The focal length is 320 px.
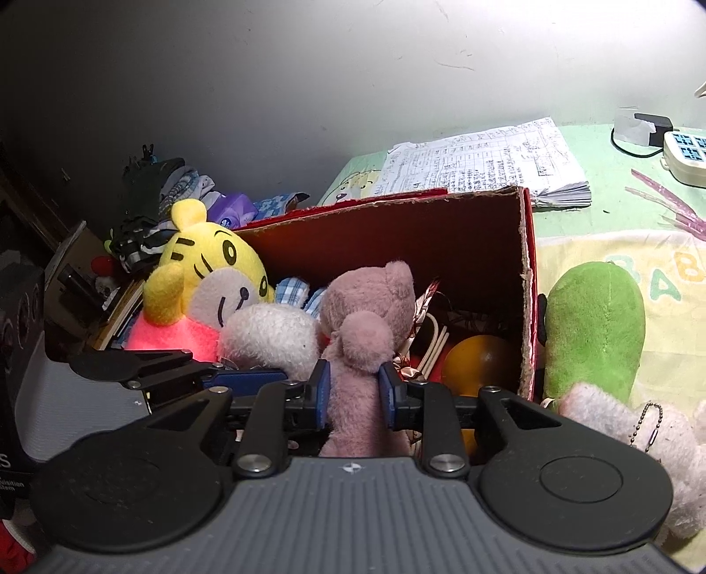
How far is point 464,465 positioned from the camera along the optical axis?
55 mm

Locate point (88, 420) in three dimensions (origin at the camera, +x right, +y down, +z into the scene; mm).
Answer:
(-109, 55, 94)

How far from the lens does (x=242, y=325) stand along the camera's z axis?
0.213 m

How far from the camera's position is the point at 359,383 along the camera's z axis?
133 millimetres

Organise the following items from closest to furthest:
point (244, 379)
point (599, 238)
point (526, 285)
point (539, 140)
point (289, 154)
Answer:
point (526, 285)
point (244, 379)
point (599, 238)
point (539, 140)
point (289, 154)

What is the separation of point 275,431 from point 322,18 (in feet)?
1.934

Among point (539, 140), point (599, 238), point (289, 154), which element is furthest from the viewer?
point (289, 154)

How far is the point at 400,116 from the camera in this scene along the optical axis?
1.727ft

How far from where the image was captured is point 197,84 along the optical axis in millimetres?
579

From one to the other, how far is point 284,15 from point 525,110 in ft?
1.448

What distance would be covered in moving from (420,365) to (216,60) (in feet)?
2.252

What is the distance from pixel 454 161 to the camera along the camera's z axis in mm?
437

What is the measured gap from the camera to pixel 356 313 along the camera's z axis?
0.151m

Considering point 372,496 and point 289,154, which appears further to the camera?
point 289,154

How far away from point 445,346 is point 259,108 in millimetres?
609

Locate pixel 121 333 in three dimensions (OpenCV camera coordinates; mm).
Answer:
(-540, 109, 621)

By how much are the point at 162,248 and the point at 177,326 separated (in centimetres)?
53.0

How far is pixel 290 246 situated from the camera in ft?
0.927

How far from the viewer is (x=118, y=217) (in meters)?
0.630

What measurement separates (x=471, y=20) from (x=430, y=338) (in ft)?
1.512

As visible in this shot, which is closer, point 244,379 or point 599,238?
point 244,379

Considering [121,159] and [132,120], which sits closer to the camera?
[132,120]

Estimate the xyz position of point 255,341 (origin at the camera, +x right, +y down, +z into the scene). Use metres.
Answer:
(-0.064, 0.036, 0.206)
